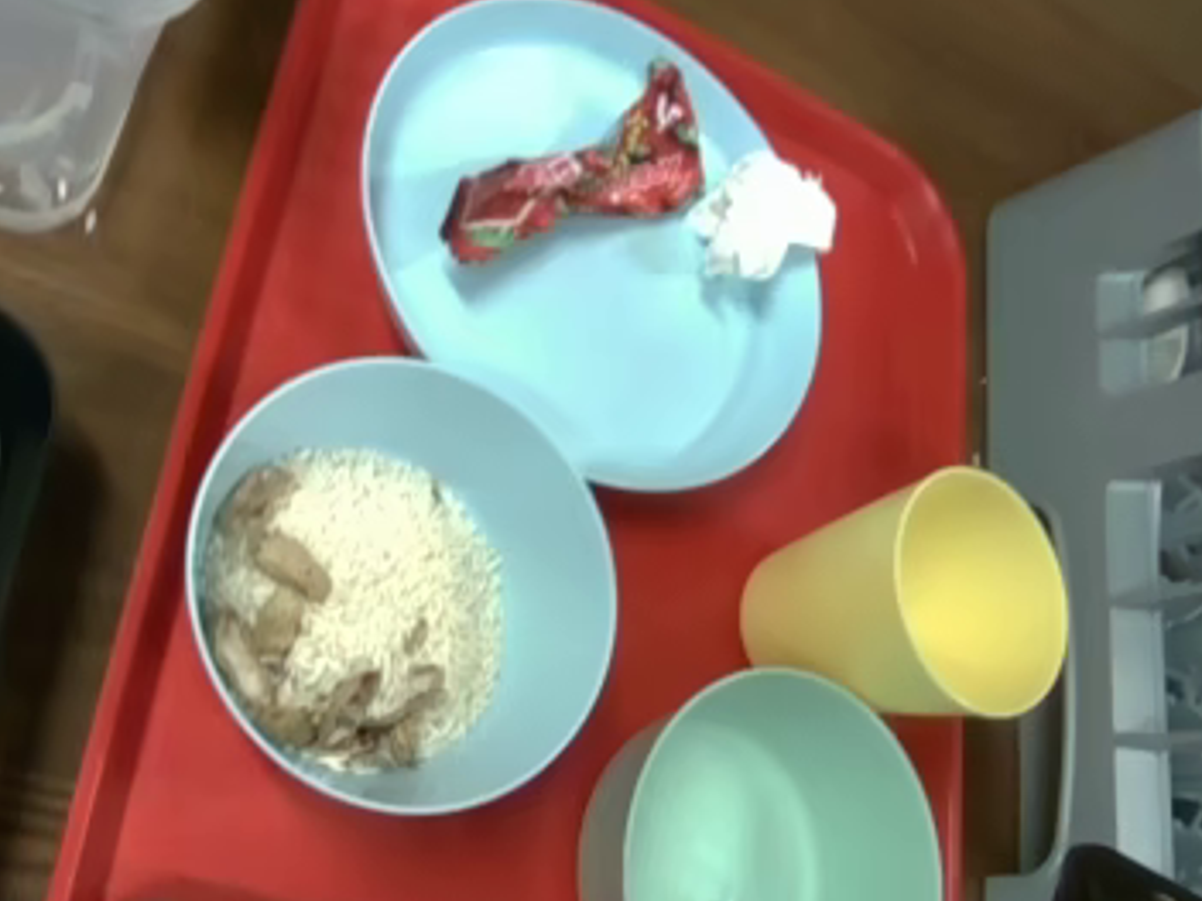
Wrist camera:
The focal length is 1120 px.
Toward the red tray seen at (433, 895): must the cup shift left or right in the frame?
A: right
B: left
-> B
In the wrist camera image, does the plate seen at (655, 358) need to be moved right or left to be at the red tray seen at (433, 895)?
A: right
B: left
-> B
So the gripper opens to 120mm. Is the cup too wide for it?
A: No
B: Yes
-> A
